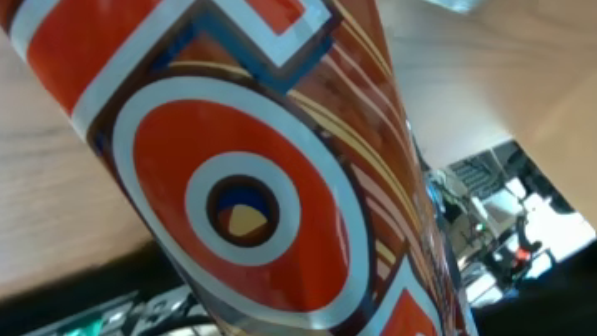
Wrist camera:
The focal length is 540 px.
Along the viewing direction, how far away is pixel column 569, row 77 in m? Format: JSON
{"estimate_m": 0.661}
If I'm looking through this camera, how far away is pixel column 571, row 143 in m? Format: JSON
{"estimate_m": 0.738}
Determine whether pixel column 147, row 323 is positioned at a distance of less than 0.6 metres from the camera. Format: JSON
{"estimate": true}
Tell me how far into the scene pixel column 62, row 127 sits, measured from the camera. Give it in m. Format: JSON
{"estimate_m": 0.211}
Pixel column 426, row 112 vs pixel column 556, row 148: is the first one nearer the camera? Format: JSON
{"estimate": true}
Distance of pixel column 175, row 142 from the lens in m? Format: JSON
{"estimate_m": 0.064}
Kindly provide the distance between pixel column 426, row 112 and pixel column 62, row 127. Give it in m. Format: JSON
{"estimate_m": 0.299}
